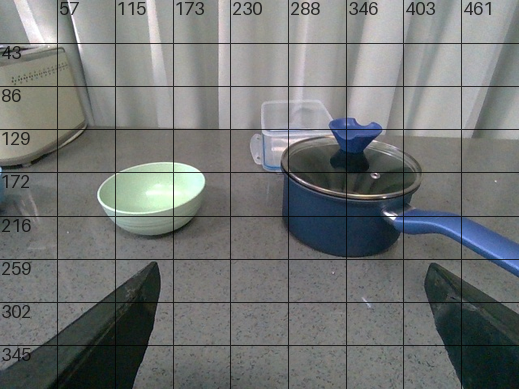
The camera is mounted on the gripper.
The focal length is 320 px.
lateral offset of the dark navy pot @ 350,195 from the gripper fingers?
Right by 8.6 centimeters
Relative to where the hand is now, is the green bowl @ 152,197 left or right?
Left
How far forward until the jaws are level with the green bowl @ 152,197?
33.4 centimeters
